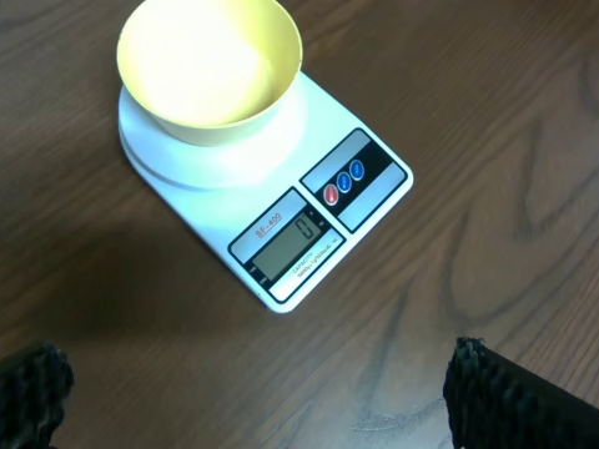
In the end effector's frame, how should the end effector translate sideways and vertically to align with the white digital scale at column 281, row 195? right 15 millimeters, then down 37 millimeters
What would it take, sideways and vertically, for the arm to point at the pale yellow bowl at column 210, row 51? left 38 millimeters, then up 56 millimeters
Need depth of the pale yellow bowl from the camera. 306 millimeters
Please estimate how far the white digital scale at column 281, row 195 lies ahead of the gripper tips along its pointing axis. 203 millimeters
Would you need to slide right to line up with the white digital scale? yep
